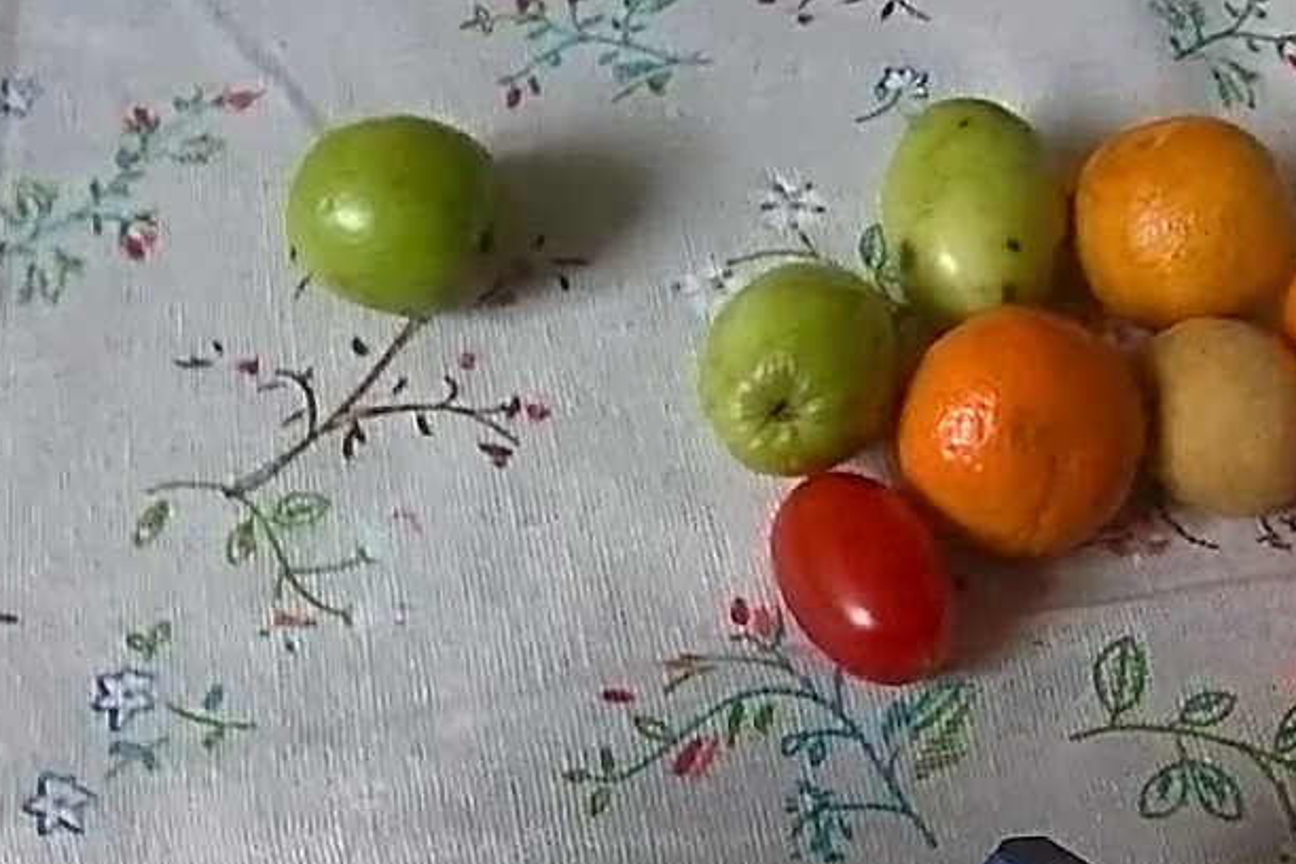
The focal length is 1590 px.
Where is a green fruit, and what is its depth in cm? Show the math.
Pixel: (394, 195)
Edge pixels: (286, 216), (492, 216)
Apparent size = 492 - 286 = 206 px
Physical size ≈ 3.0 cm
Depth = focal length · physical size / apparent size = 1590 · 3.0 / 206 = 23.2 cm
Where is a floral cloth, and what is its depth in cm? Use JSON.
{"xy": [348, 721], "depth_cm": 20.4}
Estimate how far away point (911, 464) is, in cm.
19.5
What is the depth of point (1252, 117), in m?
0.236
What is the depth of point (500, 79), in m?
0.261
